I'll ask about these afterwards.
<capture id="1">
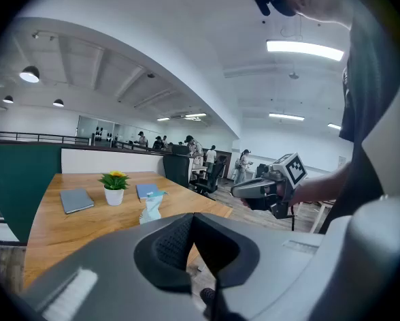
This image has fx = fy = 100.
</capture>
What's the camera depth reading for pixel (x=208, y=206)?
approx. 65 centimetres
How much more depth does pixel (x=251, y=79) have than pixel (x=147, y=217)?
approx. 201 centimetres
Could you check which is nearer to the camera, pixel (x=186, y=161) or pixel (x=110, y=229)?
pixel (x=110, y=229)
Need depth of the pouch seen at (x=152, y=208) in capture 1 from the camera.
approx. 34 centimetres
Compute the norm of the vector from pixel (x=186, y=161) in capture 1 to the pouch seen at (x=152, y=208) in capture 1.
approx. 127 centimetres
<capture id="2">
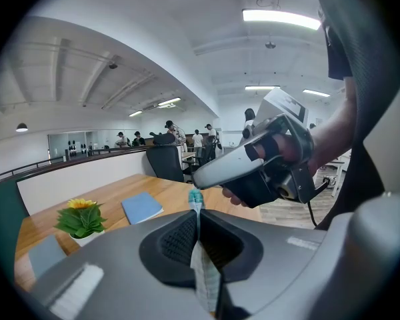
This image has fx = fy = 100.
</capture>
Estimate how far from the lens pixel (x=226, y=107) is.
approx. 416 centimetres
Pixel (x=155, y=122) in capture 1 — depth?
approx. 571 centimetres
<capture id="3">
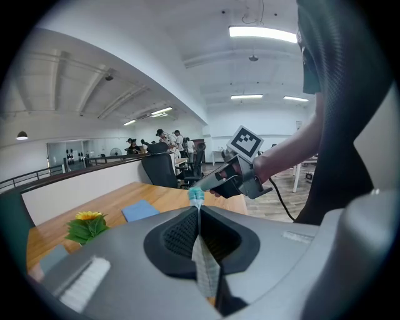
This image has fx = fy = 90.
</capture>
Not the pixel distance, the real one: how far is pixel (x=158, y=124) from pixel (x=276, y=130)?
approx. 614 centimetres
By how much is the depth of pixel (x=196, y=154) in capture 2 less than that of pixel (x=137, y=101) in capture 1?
189 centimetres
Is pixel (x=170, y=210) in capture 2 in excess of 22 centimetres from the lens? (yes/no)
yes
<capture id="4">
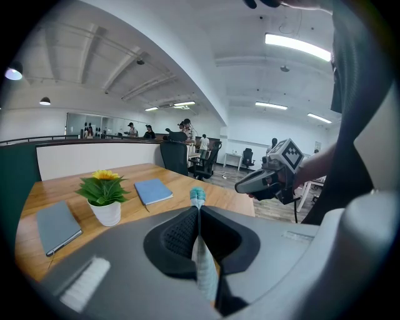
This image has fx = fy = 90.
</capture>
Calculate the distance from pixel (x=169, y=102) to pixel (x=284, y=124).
approx. 597 centimetres
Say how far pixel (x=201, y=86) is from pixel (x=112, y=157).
approx. 193 centimetres
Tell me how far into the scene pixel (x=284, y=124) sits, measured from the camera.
approx. 333 centimetres
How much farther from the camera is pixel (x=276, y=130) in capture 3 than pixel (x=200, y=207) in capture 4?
352 centimetres
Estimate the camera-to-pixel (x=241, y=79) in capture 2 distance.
approx. 295 centimetres
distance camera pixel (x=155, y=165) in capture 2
approx. 97 centimetres
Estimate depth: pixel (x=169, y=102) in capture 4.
approx. 462 centimetres
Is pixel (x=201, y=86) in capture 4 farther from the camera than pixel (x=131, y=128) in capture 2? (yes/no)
no
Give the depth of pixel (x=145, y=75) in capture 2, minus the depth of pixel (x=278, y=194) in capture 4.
231 centimetres
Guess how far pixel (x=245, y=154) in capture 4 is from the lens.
approx. 429 centimetres
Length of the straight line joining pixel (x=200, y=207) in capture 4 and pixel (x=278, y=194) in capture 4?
approx. 23 centimetres
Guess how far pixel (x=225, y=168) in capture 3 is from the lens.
approx. 20 centimetres
